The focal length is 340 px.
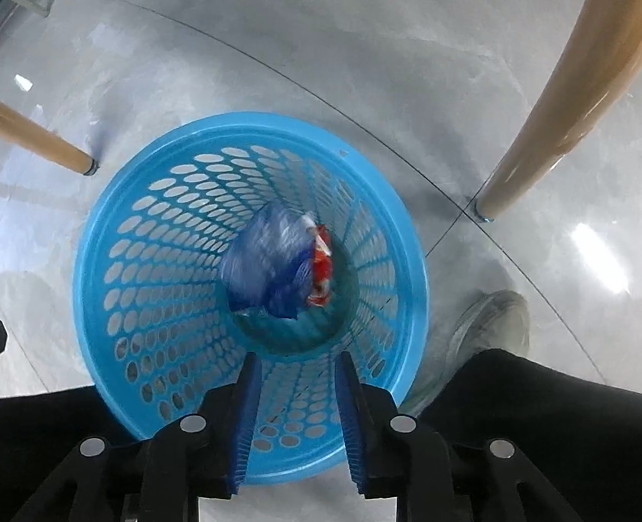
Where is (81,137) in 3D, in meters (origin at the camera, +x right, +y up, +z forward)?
(-0.477, 0.262, 0.519)

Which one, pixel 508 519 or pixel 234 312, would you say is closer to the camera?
pixel 508 519

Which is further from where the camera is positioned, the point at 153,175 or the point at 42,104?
the point at 42,104

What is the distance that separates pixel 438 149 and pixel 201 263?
1.193 ft

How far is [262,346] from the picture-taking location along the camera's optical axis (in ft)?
1.502

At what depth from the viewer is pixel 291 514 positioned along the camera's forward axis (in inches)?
17.63

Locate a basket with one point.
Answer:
(154, 299)

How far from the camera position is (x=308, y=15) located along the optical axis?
476 millimetres

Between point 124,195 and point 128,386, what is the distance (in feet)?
0.530

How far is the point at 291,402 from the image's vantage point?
30.1 centimetres

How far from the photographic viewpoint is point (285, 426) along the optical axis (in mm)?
254

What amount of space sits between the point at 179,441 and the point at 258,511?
55.6 centimetres

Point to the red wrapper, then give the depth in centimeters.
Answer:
[321, 269], 35.7 centimeters

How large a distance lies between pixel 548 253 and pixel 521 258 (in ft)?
0.171

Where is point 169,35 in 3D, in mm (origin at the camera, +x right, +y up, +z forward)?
(-290, 459, 506)

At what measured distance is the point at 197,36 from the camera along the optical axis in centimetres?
49.8

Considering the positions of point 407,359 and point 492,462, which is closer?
point 492,462

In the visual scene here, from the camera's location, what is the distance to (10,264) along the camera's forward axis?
21.06 inches

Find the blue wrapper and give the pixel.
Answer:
[270, 263]

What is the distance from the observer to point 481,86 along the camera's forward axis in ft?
1.452
